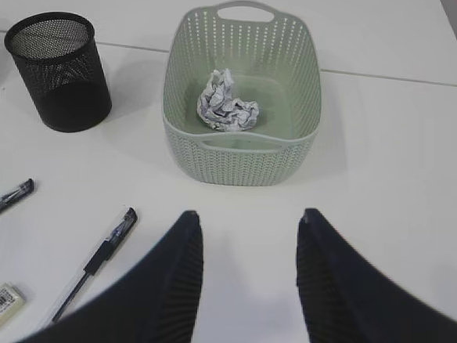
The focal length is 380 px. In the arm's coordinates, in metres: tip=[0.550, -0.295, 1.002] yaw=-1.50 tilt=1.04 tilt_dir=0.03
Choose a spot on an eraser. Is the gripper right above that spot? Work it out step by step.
Eraser: at (11, 300)
Going straight down, the gripper lands at: (224, 338)
Error right in the picture ≈ -0.169 m
Error up in the picture ≈ 0.028 m
Picture right, in the arm's axes = (cos(yaw), sin(yaw)) = (cos(-1.50), sin(-1.50)) = (0.071, -0.997)
Picture up, in the arm's axes = (-sin(yaw), cos(yaw)) = (0.997, 0.071)
Move = error right × picture right + error up × picture up = -0.169 × (0.071, -0.997) + 0.028 × (0.997, 0.071) = (0.016, 0.170) m
Target = tip + move = (0.550, -0.295) + (0.016, 0.170) = (0.566, -0.125) m
Distance to move = √(0.016² + 0.170²) = 0.171 m
Lined up (within 0.02 m)? 0.171 ≥ 0.02, so no
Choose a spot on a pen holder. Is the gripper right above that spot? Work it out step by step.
Pen holder: at (51, 45)
Going straight down, the gripper lands at: (224, 338)
Error right in the picture ≈ -0.201 m
Error up in the picture ≈ 0.294 m
Picture right, in the arm's axes = (cos(yaw), sin(yaw)) = (cos(-1.50), sin(-1.50)) = (0.071, -0.997)
Picture up, in the arm's axes = (-sin(yaw), cos(yaw)) = (0.997, 0.071)
Move = error right × picture right + error up × picture up = -0.201 × (0.071, -0.997) + 0.294 × (0.997, 0.071) = (0.279, 0.221) m
Target = tip + move = (0.550, -0.295) + (0.279, 0.221) = (0.829, -0.074) m
Distance to move = √(0.279² + 0.221²) = 0.356 m
Lined up (within 0.02 m)? 0.356 ≥ 0.02, so no
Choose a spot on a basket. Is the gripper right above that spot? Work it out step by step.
Basket: at (270, 56)
Going straight down, the gripper lands at: (224, 338)
Error right in the picture ≈ 0.053 m
Error up in the picture ≈ 0.327 m
Picture right, in the arm's axes = (cos(yaw), sin(yaw)) = (cos(-1.50), sin(-1.50)) = (0.071, -0.997)
Picture up, in the arm's axes = (-sin(yaw), cos(yaw)) = (0.997, 0.071)
Move = error right × picture right + error up × picture up = 0.053 × (0.071, -0.997) + 0.327 × (0.997, 0.071) = (0.330, -0.030) m
Target = tip + move = (0.550, -0.295) + (0.330, -0.030) = (0.880, -0.325) m
Distance to move = √(0.330² + (-0.030)²) = 0.331 m
Lined up (within 0.02 m)? 0.331 ≥ 0.02, so no
